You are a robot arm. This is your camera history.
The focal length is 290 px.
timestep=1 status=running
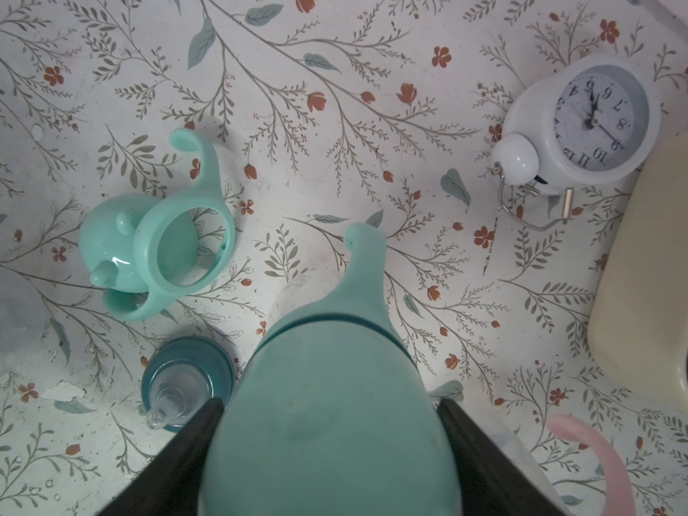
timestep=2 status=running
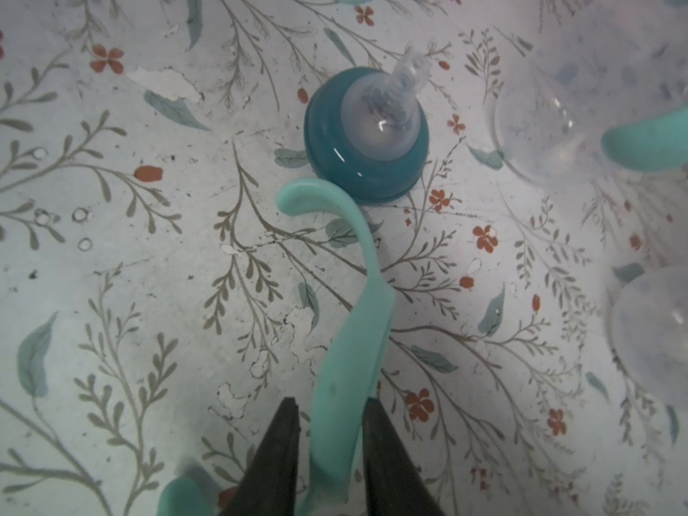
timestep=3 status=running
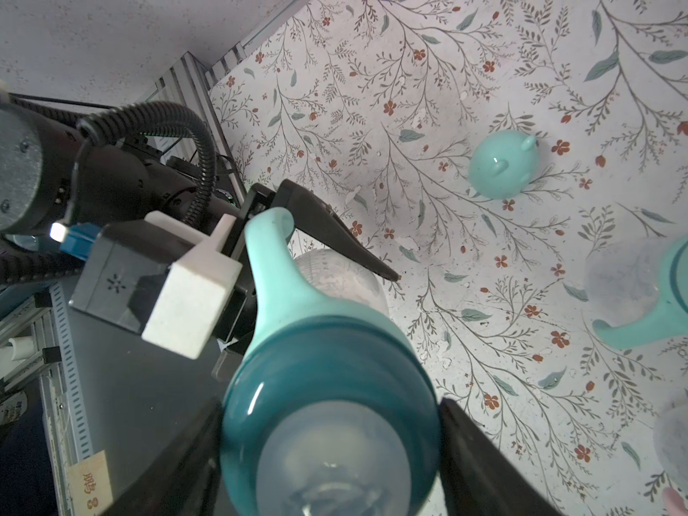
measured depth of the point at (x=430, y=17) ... 39.5 cm.
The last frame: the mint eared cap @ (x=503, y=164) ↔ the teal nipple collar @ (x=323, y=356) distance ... 30.8 cm.
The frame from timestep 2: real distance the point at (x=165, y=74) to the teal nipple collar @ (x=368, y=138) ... 10.2 cm.
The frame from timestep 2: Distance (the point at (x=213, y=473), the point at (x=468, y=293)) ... 14.8 cm.
